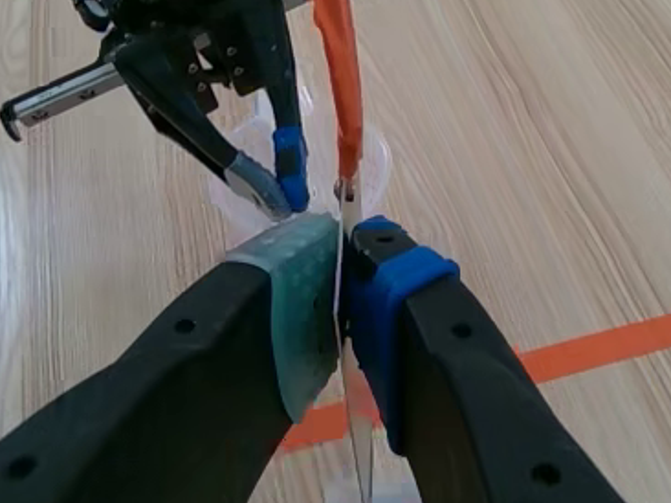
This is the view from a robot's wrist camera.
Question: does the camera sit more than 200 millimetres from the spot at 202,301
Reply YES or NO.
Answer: NO

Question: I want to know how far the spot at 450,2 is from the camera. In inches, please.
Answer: approximately 22.8 inches

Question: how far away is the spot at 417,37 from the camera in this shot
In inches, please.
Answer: approximately 22.0 inches

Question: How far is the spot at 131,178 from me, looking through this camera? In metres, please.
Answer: approximately 0.501 metres

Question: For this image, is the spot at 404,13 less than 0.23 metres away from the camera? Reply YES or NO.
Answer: NO

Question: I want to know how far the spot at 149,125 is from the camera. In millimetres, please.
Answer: approximately 526 millimetres

